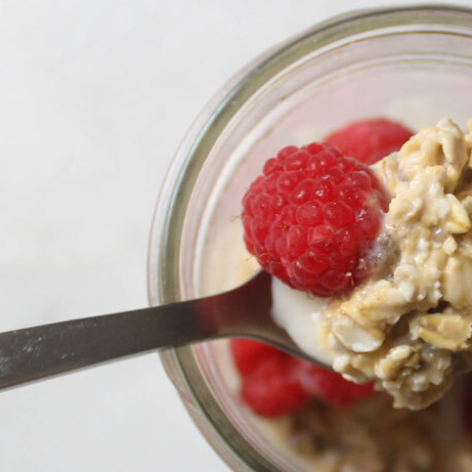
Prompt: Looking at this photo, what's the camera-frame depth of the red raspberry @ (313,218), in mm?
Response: 198 mm.

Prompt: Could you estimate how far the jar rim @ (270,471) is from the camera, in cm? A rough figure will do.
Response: 22 cm.

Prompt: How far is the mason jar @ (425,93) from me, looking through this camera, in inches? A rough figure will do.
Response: 10 in.

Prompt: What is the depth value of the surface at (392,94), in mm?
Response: 250 mm.

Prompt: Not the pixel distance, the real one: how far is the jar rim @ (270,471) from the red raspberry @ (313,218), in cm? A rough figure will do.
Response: 5 cm.

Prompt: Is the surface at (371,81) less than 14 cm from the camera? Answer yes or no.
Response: No.

